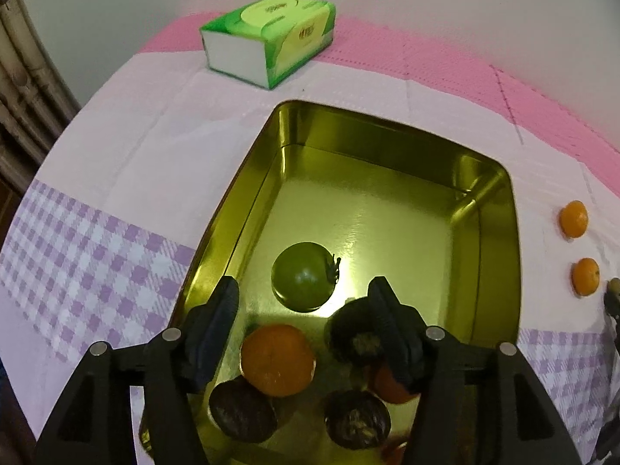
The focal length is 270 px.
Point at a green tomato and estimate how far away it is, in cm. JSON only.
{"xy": [304, 271], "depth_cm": 13.5}
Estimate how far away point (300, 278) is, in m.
0.135
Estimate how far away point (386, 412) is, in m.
0.112
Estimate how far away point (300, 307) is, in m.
0.143
